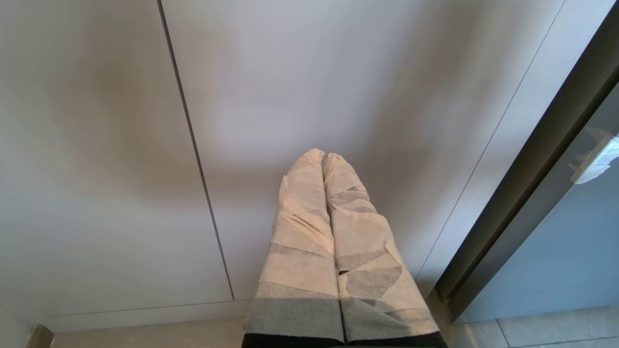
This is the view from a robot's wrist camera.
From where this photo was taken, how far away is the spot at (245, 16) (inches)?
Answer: 15.3
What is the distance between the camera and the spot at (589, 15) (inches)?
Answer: 18.7
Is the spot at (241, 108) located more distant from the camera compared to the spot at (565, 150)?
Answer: no
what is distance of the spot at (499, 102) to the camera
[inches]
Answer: 21.8
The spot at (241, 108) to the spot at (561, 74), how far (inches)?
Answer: 17.4
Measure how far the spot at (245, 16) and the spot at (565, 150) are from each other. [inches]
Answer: 21.4
